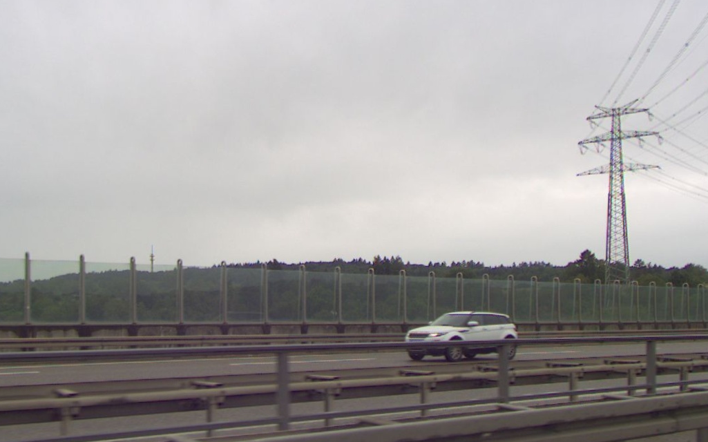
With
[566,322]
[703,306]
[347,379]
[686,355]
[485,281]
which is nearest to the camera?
[347,379]

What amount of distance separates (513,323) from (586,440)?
20102mm

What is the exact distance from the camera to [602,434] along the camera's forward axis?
206 inches

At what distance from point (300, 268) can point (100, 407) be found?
24.7m

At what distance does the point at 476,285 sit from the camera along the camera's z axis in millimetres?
37807

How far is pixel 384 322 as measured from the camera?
32948mm

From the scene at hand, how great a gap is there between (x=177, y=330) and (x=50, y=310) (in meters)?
5.05

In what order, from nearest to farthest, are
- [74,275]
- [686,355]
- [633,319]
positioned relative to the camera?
[686,355]
[74,275]
[633,319]

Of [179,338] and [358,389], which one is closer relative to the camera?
[358,389]

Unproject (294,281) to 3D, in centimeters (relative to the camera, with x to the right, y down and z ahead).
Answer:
(-266, 259, 3019)

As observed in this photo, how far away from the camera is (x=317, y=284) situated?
3070 centimetres

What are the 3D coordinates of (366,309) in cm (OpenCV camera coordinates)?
(55, 403, 3252)

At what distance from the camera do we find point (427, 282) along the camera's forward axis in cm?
3523

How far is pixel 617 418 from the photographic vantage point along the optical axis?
5461 millimetres

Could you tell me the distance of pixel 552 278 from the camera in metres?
41.6

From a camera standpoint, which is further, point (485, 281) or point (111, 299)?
point (485, 281)

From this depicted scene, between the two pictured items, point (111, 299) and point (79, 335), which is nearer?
point (79, 335)

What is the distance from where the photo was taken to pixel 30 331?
73.4ft

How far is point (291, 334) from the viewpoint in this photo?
92.5 ft

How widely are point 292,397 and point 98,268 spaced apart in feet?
64.3

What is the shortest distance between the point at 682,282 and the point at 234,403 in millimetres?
49926

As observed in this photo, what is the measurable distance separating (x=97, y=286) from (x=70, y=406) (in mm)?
20615

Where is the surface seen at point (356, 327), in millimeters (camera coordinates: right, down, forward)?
(88, 4761, 31947)
